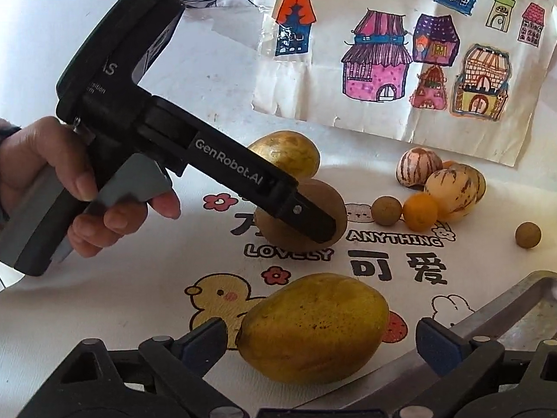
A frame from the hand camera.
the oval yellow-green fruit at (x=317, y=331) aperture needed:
7.1 centimetres
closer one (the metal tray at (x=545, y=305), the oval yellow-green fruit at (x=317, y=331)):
The oval yellow-green fruit
